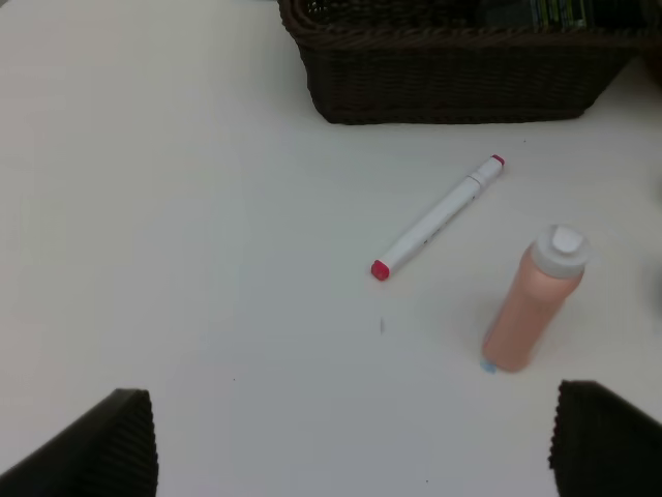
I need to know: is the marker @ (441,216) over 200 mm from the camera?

Yes

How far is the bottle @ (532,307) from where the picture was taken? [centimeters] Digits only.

35.0

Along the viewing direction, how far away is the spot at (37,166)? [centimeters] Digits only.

46.1

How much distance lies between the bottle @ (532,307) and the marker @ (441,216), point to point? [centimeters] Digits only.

13.0

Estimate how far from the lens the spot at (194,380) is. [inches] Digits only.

15.7

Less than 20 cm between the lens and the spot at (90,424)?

Yes

